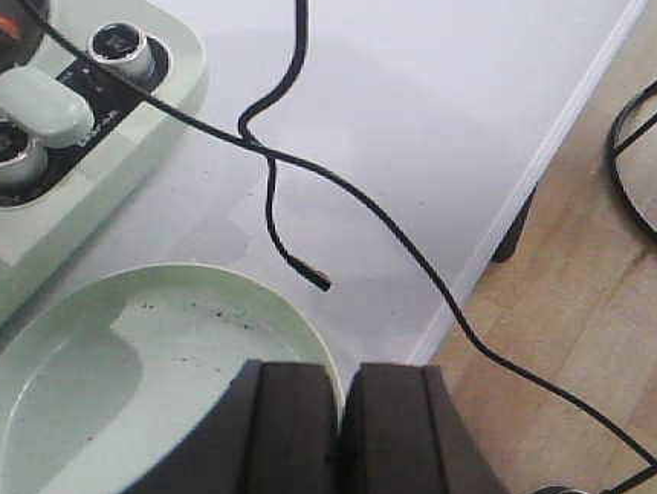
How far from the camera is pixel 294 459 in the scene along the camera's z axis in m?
0.09

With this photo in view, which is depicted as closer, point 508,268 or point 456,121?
point 456,121

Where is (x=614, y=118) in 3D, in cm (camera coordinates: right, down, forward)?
(57.4, -25.7, 149.6)

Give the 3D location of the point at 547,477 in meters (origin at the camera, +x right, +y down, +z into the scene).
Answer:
(0.338, 0.356, 1.154)

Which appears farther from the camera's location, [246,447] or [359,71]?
[359,71]

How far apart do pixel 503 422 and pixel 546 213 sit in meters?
0.41

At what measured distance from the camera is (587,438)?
1186 mm

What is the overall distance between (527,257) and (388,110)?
0.91 metres

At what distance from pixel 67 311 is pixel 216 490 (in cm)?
35.3

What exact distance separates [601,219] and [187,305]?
1.13 m

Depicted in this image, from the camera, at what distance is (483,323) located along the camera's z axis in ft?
4.19

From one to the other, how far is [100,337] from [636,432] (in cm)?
102.3

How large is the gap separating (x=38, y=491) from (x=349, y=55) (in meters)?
0.33

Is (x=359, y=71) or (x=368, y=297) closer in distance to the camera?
(x=368, y=297)

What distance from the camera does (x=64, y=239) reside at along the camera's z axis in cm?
39.7

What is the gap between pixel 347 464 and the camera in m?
0.10

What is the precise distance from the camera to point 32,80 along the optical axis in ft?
1.25

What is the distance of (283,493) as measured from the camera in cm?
8.2

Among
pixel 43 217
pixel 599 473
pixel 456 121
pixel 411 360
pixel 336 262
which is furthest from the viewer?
pixel 599 473

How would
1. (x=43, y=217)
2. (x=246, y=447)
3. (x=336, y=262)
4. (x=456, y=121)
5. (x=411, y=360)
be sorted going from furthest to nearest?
(x=456, y=121), (x=336, y=262), (x=411, y=360), (x=43, y=217), (x=246, y=447)

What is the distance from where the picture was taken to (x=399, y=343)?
0.42 m

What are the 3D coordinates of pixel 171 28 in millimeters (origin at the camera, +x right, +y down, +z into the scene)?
(-94, -131, 452)

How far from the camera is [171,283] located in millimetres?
421
